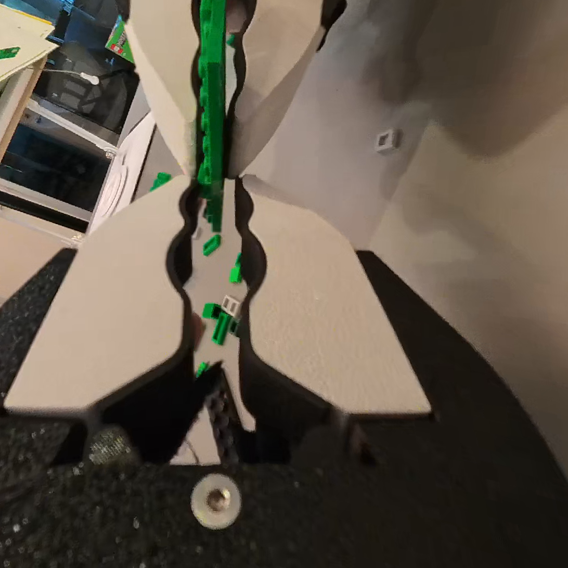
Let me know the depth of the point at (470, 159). 14.2 centimeters.
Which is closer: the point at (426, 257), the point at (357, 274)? The point at (357, 274).
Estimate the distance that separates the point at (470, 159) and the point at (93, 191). 427.4 centimeters.
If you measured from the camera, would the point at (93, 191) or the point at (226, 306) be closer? The point at (226, 306).
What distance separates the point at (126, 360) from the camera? 7.0 centimeters.
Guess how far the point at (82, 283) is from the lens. 8.1 centimeters.
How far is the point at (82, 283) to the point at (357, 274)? 5.7 centimeters.
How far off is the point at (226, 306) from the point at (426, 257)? 11.1 centimeters.
